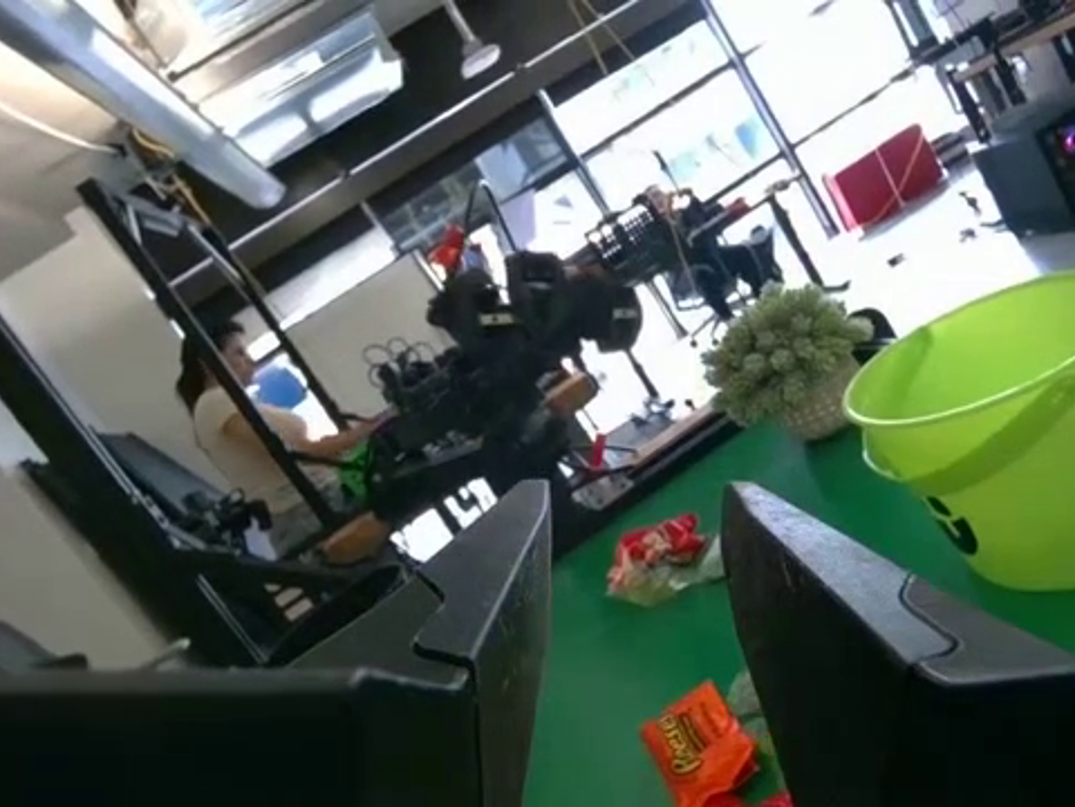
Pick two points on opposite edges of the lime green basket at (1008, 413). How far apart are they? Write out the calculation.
Physical size: about 16.9 cm
Edge pixels: (980, 299), (1053, 589)
Size in the image = sqrt((1053 - 980)^2 + (589 - 299)^2) = 299 px
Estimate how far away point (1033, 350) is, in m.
0.417
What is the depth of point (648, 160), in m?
4.366
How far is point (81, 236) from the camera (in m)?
3.758
